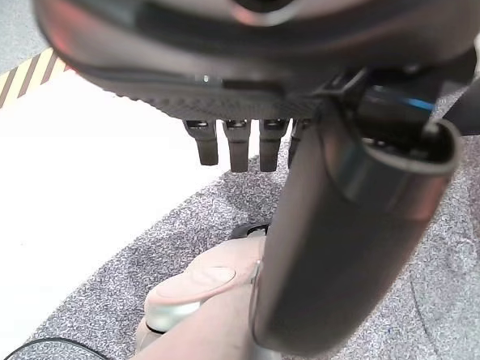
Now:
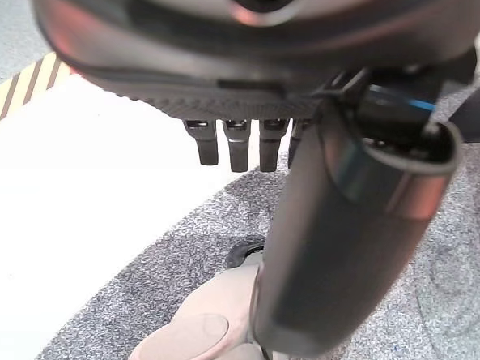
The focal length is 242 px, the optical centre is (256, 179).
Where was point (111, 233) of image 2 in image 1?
[120, 208]
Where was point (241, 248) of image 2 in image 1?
[244, 226]
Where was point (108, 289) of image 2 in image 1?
[115, 261]
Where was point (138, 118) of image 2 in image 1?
hidden
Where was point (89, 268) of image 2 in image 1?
[98, 240]
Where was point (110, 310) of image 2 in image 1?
[116, 281]
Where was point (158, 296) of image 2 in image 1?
[162, 269]
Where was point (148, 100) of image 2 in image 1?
on the gripper
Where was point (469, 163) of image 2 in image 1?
[465, 156]
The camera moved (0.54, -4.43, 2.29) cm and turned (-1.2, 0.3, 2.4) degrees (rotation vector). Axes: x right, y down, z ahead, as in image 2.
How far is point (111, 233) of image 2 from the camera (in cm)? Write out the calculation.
In image 1: (120, 208)
Lens distortion: small
Without the rotation = (120, 208) rotated by (1.2, -0.3, -2.4) degrees = (120, 209)
Parallax in y = 209 - 233 = -24 px
Pixels from centre = 209 - 179 = 30 px
Depth = (focal length * move down - pixels from centre * move ahead) / parallax = (242 * (-4.43) - 30 * 2.29) / (-24) = (-1072.06 - 68.7) / (-24) = -1140.76 / (-24) = 47.5 cm
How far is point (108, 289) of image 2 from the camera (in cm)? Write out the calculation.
In image 1: (115, 261)
Lens distortion: small
Without the rotation = (115, 261) rotated by (1.2, -0.3, -2.4) degrees = (118, 261)
Parallax in y = 261 - 289 = -28 px
Pixels from centre = 261 - 179 = 82 px
Depth = (focal length * move down - pixels from centre * move ahead) / parallax = (242 * (-4.43) - 82 * 2.29) / (-28) = (-1072.06 - 187.78) / (-28) = -1259.84 / (-28) = 45.0 cm
